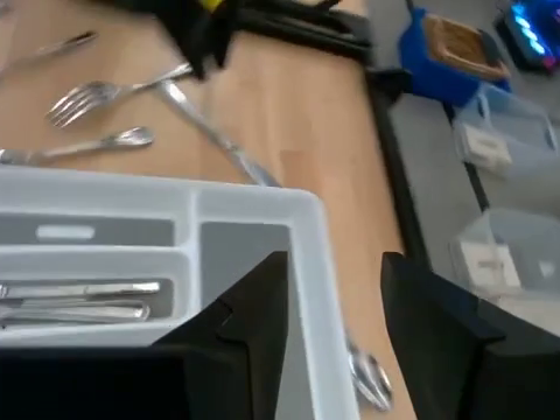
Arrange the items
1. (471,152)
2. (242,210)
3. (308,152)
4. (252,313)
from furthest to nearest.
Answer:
(471,152)
(308,152)
(242,210)
(252,313)

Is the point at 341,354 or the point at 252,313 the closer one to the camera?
the point at 252,313

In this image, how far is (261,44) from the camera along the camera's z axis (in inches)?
21.18

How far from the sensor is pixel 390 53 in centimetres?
237.3

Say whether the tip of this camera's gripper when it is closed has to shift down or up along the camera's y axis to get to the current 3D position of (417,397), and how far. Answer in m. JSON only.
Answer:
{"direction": "down", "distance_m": 0.022}

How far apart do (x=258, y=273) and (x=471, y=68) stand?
2.509 metres

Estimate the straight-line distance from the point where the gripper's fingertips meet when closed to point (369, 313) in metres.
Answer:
0.317

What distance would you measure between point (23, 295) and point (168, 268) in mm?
107

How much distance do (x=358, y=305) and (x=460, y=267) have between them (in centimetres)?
145.9

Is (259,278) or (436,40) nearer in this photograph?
(259,278)

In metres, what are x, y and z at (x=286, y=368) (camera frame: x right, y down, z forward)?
(0.006, 0.144, 0.345)

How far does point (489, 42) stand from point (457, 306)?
2896mm

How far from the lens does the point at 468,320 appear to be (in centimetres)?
6.5

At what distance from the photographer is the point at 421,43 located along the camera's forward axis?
7.246ft

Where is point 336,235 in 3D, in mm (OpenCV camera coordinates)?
(65, 29, 433)

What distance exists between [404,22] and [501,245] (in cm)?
173.1

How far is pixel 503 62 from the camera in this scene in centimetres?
234.8

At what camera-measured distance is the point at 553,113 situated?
285.1 centimetres

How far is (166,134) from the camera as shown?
1.378 feet

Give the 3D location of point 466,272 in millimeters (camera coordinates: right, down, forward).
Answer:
(818, 275, 1621)

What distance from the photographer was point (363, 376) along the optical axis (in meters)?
0.352

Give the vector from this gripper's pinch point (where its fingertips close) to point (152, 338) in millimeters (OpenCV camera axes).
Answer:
(-118, 84, 199)

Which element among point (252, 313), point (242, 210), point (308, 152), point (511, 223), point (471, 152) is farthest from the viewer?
point (471, 152)

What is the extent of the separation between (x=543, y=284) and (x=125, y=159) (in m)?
1.917

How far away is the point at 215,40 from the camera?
1.109 ft

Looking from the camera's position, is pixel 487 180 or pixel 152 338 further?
pixel 487 180

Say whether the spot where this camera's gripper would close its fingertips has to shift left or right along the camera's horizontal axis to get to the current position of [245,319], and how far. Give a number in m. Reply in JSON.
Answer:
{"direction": "left", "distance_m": 0.023}
